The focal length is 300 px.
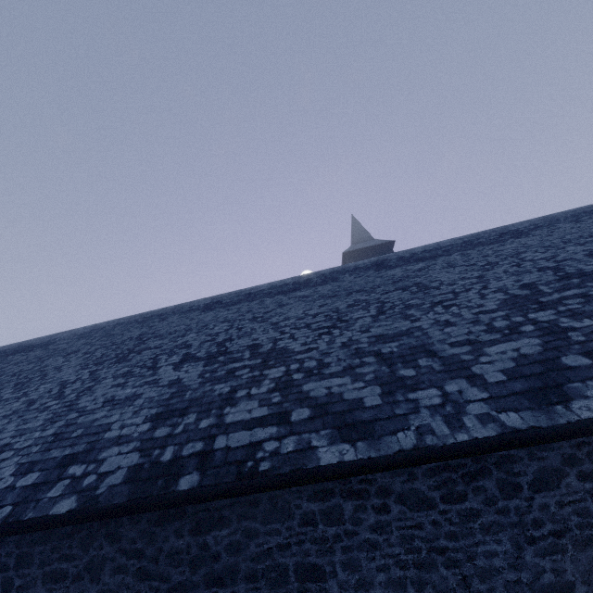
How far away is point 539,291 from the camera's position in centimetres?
688

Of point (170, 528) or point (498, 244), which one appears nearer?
point (170, 528)

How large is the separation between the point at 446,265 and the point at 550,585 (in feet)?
27.1

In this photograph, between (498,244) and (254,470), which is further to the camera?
(498,244)

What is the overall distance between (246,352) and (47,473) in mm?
4316

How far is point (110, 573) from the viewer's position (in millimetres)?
4207

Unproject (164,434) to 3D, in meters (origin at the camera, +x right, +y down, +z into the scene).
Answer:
(-2.45, 2.56, 5.51)

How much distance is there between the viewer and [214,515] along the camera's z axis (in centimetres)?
424

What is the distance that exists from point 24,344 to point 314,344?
14.3 meters

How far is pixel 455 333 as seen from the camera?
623 centimetres

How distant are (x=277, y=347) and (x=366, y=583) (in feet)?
15.3

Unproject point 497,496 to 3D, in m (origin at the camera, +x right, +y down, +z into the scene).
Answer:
(2.55, 2.54, 3.77)

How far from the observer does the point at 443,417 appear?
14.2 feet

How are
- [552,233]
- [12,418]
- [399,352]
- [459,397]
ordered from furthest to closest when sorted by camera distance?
[552,233], [12,418], [399,352], [459,397]

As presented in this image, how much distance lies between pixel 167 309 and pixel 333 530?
11.2 metres

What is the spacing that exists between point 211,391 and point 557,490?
575cm

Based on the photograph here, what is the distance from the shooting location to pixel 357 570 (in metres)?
3.75

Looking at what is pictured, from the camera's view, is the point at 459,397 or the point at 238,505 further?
the point at 459,397

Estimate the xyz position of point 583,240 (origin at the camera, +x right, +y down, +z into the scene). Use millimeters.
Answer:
(8644, -1690, 8938)

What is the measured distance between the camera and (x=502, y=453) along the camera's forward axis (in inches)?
155

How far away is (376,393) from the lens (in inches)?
202

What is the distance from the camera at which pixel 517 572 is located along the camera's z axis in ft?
11.5

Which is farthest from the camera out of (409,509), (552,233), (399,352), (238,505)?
(552,233)
